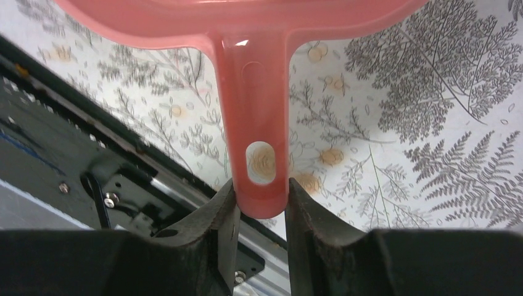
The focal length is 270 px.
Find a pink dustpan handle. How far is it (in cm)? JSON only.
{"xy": [251, 58], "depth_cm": 9.0}
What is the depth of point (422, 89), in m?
0.207
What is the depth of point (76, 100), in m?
0.233
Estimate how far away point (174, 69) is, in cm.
21.2
